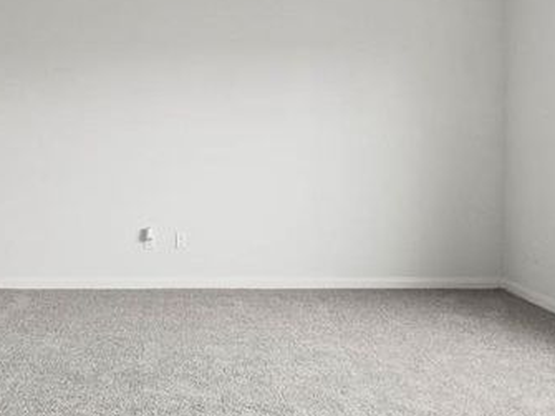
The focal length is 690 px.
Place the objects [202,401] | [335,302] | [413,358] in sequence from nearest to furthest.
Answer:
[202,401] → [413,358] → [335,302]

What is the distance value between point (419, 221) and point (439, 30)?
150cm

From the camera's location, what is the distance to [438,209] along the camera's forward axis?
573cm

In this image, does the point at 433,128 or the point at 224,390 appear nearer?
the point at 224,390

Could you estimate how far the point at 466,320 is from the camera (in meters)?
4.79

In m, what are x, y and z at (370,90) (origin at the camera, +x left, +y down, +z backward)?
(-0.69, -0.94, -5.58)

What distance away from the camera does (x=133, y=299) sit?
5.03m

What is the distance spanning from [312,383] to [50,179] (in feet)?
9.34

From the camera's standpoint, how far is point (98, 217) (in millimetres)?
5342

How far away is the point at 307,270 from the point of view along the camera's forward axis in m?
5.62

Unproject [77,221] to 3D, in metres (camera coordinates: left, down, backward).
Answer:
(1.60, 0.10, -5.32)

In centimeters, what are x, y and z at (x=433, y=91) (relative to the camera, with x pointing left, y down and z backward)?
(-118, -93, -566)

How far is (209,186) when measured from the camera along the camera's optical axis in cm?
546

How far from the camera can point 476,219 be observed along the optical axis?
19.0ft

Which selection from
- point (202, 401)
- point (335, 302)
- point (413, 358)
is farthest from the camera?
point (335, 302)

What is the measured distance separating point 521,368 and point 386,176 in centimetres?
213

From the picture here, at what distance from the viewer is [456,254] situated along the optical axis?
19.0 ft

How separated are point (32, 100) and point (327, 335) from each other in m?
2.86

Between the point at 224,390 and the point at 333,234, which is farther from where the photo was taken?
the point at 333,234

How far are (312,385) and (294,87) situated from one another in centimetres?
272

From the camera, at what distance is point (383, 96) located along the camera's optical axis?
5.60 meters

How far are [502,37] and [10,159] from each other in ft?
13.1
